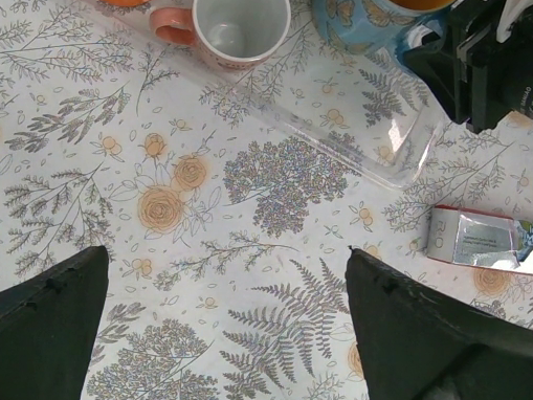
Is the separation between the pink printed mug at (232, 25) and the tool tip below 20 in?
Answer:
Yes.
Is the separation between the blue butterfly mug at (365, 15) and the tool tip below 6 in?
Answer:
No.
